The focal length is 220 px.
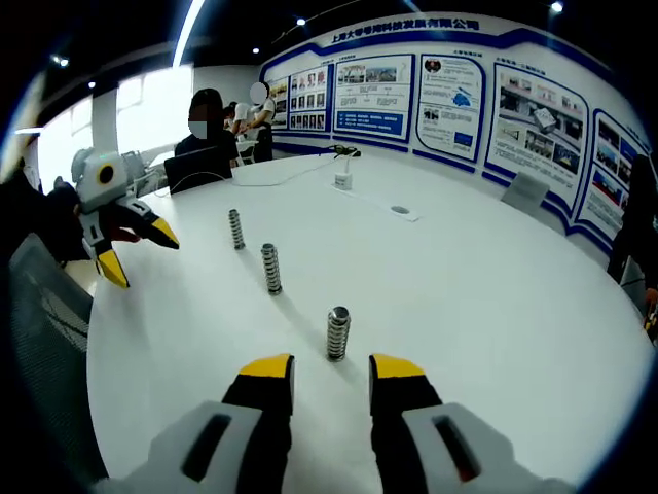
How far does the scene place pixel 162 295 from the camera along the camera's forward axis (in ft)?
0.667

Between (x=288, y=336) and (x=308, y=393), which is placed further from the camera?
(x=288, y=336)

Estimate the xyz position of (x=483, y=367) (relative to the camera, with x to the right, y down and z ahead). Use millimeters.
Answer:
(145, 109, 150)

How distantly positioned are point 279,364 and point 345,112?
2.950m

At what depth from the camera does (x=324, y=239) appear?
0.327 m

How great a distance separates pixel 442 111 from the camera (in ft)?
4.981

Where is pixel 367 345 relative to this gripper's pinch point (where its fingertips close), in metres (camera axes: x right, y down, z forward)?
(0.027, 0.019, 0.054)

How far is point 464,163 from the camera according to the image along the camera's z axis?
1.609 metres

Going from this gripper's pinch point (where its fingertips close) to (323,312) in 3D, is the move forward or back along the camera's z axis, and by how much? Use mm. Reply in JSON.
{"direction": "forward", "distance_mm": 85}

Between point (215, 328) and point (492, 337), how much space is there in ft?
0.956

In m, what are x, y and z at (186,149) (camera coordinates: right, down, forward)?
(-0.758, -0.545, 0.843)

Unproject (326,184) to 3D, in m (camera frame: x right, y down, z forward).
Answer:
(-0.016, -0.189, 0.567)

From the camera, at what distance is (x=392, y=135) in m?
2.061

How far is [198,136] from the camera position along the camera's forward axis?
0.837 metres

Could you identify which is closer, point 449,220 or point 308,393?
point 308,393

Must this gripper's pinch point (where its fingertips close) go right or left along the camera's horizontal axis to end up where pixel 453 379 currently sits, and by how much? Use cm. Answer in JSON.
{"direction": "right", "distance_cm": 10.2}

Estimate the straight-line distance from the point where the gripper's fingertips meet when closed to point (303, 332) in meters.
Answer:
0.070

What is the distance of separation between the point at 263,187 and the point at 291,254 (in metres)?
0.330

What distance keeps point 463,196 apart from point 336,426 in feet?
2.452

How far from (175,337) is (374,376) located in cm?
19.3

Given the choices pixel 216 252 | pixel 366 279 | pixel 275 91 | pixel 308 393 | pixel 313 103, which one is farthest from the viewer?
pixel 275 91

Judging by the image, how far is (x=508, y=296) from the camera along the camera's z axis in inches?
9.04

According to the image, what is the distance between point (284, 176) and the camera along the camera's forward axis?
0.638m

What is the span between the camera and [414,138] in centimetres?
188.2

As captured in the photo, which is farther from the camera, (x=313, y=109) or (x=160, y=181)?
(x=313, y=109)

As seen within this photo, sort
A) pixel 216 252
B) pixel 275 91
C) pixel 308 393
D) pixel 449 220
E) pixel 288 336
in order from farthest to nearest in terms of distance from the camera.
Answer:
pixel 275 91, pixel 449 220, pixel 216 252, pixel 288 336, pixel 308 393

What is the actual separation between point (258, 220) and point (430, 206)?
1.301ft
